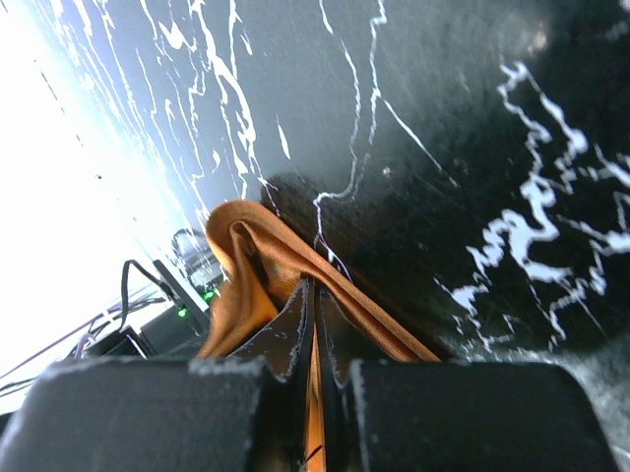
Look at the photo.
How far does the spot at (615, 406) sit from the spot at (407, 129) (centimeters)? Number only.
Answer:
6.8
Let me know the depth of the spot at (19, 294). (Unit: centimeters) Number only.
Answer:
65.1
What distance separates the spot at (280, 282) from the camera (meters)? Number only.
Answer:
0.155
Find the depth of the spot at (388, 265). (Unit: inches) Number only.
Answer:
4.3
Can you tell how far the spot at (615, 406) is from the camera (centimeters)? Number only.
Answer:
7.5
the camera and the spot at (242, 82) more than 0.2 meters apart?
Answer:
No.
